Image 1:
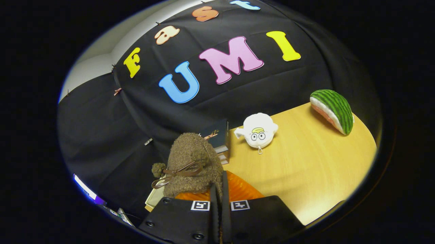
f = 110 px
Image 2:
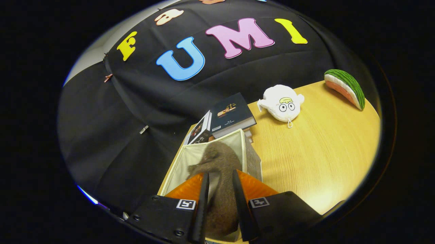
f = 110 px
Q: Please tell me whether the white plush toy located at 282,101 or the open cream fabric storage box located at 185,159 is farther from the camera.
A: That's the white plush toy.
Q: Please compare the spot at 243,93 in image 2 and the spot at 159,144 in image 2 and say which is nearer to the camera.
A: The spot at 243,93 in image 2, it seems.
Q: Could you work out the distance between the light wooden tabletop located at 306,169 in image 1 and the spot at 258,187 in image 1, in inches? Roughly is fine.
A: approx 7 inches
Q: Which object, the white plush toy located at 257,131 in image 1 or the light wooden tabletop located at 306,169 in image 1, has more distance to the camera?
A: The white plush toy is further.
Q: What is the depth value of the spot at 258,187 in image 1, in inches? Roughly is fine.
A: It's 12 inches away.
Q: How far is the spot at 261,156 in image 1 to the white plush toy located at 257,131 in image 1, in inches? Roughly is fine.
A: Estimated: 5 inches.
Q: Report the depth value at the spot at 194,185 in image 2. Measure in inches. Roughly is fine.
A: About 4 inches.
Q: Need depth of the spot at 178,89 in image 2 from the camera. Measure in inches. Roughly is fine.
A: That's 27 inches.
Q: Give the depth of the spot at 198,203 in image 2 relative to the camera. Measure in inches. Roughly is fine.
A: The spot at 198,203 in image 2 sits about 3 inches away.
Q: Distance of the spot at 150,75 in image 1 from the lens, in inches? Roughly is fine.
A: Estimated at 27 inches.
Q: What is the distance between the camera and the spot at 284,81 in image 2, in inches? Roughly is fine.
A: Estimated at 23 inches.
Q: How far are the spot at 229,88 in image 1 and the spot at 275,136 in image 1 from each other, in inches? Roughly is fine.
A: Best guess: 18 inches.
